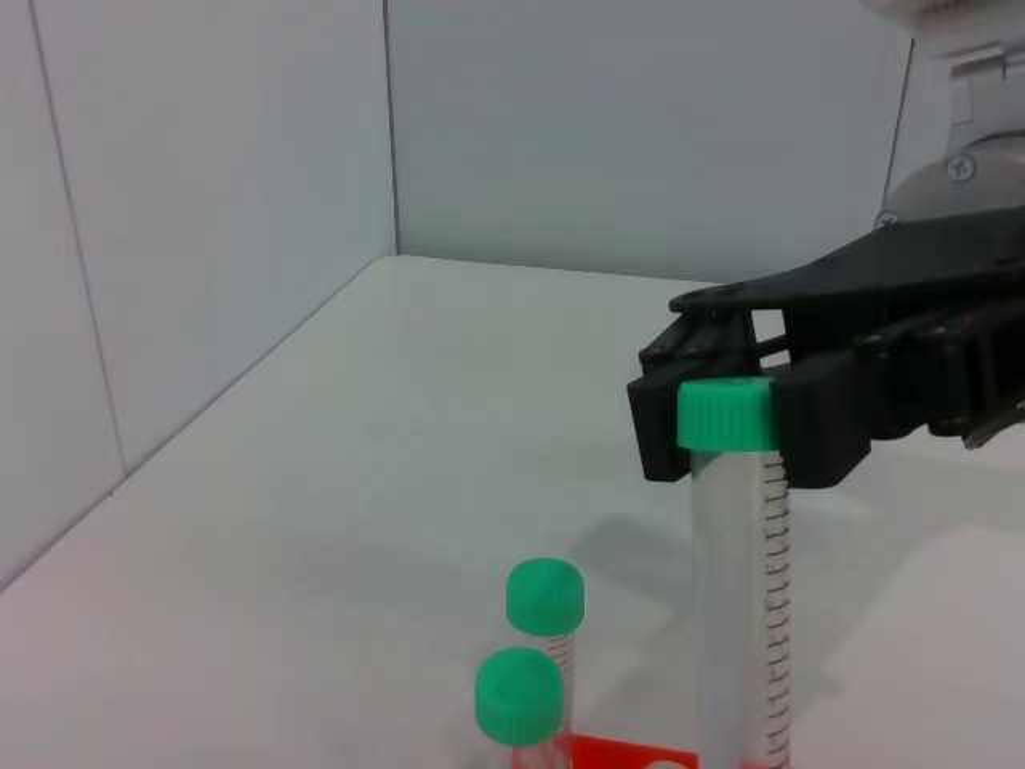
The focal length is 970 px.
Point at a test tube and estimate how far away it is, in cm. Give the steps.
Location: (518, 689)
Endpoints: (476, 708), (561, 708)
Size in the image = 561 − 476 = 85 px
Physical size ≈ 1.9 cm
Distance from the camera = focal length × physical size ÷ size in the image = 970 × 1.9 ÷ 85 = 21.7 cm
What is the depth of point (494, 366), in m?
0.636
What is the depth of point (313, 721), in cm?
37.0
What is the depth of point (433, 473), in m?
0.521
